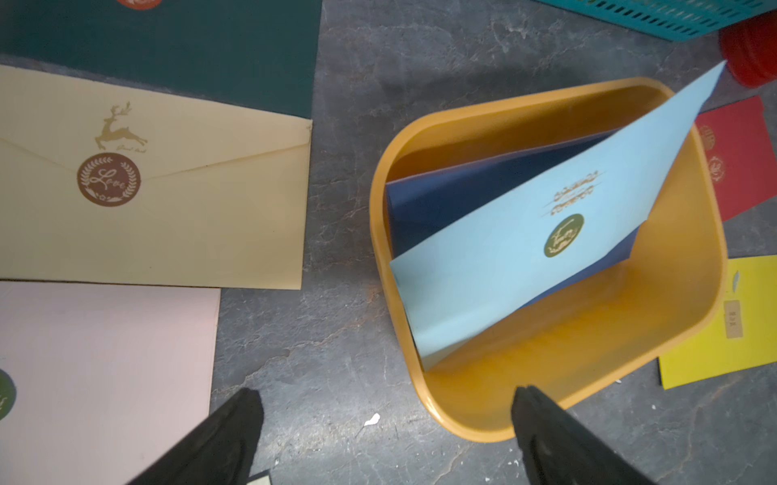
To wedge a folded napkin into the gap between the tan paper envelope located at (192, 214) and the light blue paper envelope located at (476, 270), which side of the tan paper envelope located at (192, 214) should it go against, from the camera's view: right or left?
Right
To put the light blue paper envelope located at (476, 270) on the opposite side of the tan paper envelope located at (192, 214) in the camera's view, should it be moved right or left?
Left
